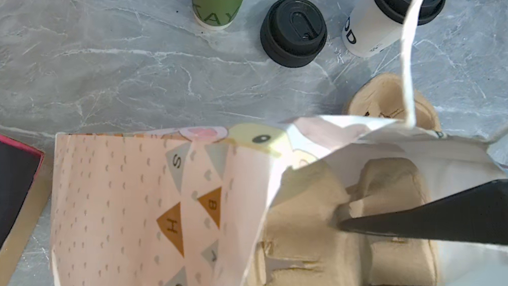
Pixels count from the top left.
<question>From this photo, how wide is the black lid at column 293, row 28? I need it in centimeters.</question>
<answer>That'd be about 8.6 centimeters.</answer>
